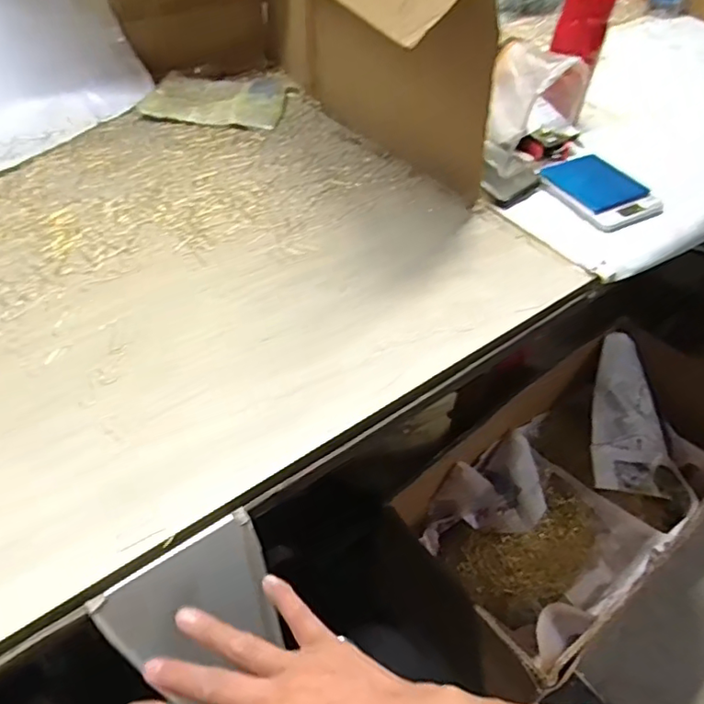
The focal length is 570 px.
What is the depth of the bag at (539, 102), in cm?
77.0
